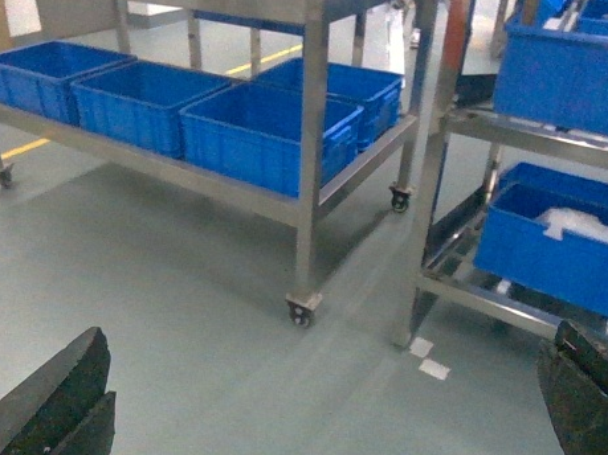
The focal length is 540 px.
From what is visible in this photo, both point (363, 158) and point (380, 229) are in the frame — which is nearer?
point (363, 158)

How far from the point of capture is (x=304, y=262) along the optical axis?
1.414 meters

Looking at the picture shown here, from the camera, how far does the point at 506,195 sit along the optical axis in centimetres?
144.5

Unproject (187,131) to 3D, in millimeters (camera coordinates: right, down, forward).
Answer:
(-326, -269, 1484)

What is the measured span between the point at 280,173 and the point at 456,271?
59.5 centimetres

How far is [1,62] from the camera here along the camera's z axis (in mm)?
1870

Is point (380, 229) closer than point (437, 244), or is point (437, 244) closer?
point (437, 244)

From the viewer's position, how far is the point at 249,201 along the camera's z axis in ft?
4.654

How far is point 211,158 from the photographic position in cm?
148.4

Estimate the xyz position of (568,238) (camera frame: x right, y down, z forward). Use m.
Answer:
(0.593, 0.025, 1.222)

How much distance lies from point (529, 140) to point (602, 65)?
0.181 metres

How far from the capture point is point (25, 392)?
79 millimetres

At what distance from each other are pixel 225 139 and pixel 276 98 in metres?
0.328

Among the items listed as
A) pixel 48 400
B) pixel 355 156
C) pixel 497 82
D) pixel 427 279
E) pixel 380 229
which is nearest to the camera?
pixel 48 400

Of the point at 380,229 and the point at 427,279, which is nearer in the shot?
the point at 427,279

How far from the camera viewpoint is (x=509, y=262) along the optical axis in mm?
1319

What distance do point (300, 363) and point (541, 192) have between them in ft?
2.639

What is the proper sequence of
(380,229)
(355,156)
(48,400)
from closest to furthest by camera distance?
(48,400) < (355,156) < (380,229)

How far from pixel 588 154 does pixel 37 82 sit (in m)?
1.637

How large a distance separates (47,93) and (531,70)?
1481 mm

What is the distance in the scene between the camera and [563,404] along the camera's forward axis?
0.099 meters

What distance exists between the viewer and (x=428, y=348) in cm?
149.8

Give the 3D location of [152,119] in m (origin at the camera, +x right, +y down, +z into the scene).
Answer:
(-0.438, -0.314, 1.535)
